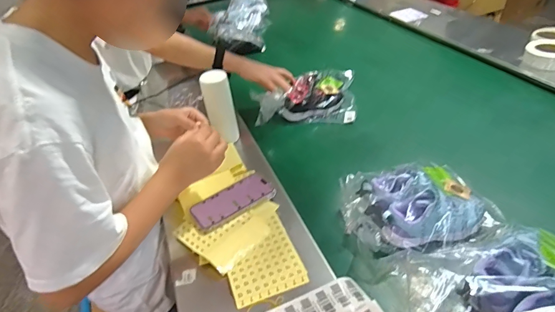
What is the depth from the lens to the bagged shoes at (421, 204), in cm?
65.6
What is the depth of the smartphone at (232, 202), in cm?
71.9
